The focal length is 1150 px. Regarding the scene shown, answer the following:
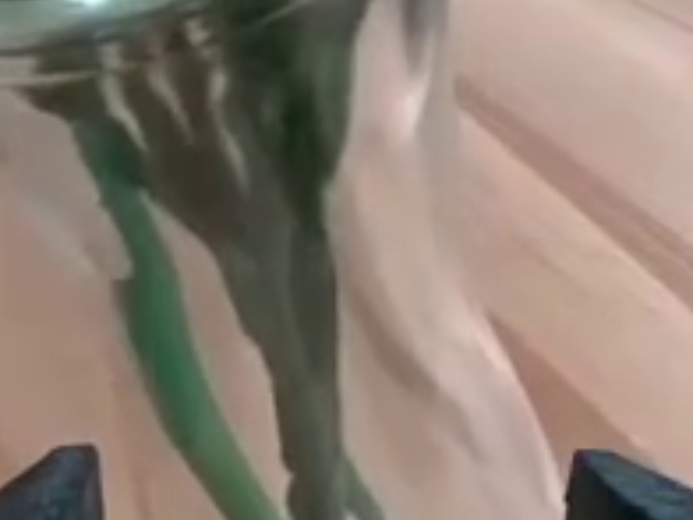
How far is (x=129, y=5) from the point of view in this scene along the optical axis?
76 mm

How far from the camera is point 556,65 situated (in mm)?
298

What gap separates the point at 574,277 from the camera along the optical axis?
0.241 meters

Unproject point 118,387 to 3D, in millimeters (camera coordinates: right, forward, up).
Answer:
(-50, 243, -27)

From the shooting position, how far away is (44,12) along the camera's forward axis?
0.249 ft

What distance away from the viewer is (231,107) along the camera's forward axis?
0.272ft

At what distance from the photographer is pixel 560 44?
0.304m

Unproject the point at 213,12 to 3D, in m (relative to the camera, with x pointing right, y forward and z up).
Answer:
(-0.009, 0.077, 0.017)

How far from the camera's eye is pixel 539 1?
0.320 meters

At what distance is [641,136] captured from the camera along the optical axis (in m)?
0.270

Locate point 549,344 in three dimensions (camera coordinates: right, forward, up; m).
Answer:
(0.039, 0.228, -0.017)

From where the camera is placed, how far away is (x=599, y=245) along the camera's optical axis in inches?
9.68
